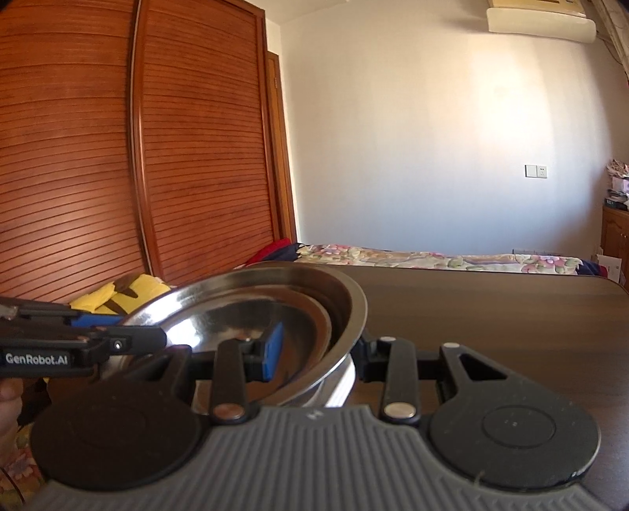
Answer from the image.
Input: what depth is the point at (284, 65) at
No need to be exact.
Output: 218 centimeters.
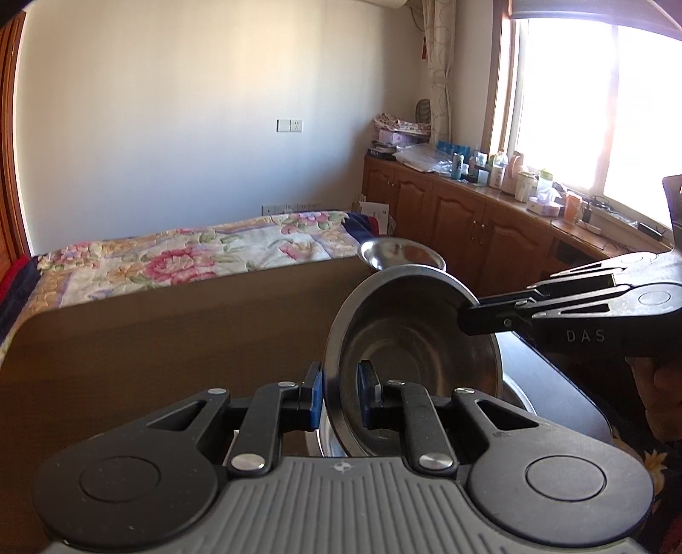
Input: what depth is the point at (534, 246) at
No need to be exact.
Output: 113 centimeters.
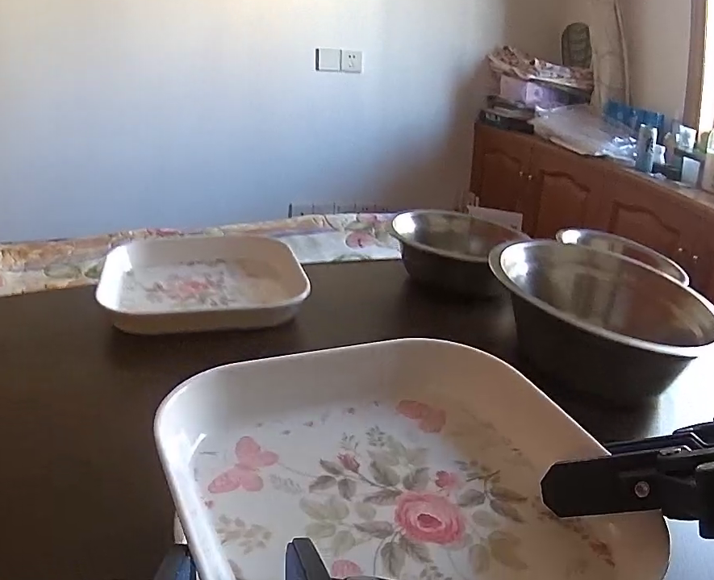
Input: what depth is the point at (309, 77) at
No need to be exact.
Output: 209 centimeters.
